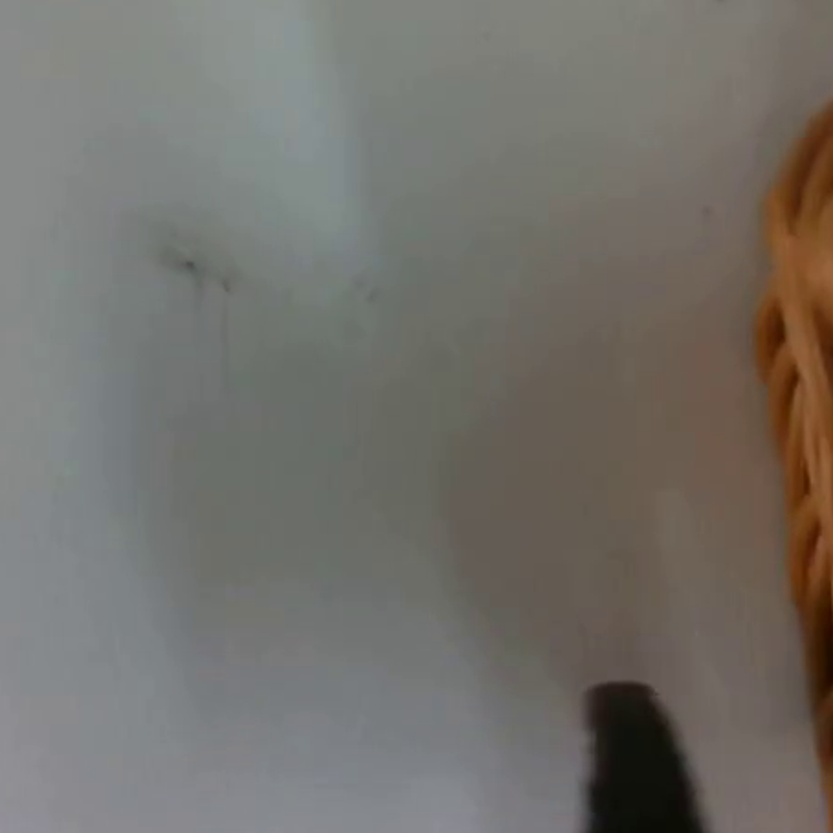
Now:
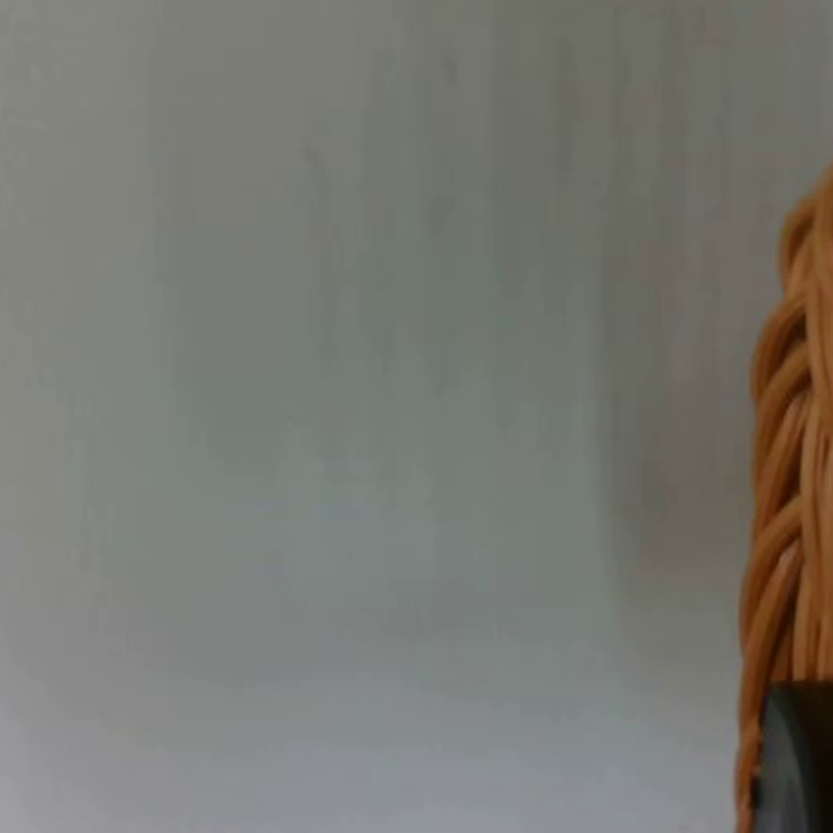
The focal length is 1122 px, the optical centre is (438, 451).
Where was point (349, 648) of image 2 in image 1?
out of view
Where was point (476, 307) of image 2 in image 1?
out of view
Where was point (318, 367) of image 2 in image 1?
out of view
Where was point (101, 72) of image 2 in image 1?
out of view
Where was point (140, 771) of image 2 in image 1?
out of view
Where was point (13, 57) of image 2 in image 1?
out of view
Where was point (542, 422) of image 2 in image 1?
out of view
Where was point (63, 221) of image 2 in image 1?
out of view
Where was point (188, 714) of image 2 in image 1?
out of view
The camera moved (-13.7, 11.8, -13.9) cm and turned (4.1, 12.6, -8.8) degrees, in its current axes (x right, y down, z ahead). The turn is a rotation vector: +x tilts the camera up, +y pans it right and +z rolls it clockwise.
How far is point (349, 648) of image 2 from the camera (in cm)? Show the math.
In image 1: out of view, so can't triangulate
Depth ≈ 22.9 cm
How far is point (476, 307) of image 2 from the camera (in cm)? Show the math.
In image 1: out of view, so can't triangulate
Depth ≈ 22.9 cm
